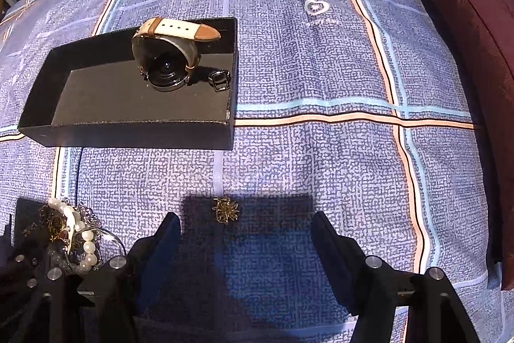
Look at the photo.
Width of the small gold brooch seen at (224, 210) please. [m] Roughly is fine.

0.02m

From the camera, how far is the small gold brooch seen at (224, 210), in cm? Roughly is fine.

16cm

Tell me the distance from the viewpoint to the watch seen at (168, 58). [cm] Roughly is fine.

19cm

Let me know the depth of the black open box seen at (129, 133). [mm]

149mm

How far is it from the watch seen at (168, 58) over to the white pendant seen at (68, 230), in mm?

169mm

